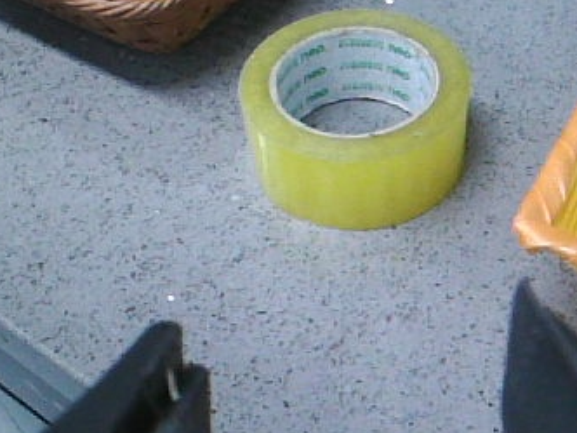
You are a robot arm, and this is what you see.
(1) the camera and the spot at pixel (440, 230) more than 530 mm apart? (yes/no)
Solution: No
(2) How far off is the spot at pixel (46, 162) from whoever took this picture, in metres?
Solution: 0.454 m
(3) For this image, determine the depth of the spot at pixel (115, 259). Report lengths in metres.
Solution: 0.408 m
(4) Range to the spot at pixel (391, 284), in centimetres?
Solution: 38.4 cm
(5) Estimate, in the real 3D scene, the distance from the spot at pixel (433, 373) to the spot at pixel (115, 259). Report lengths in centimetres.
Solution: 15.6 cm
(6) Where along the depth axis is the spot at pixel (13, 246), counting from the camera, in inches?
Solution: 16.5 in
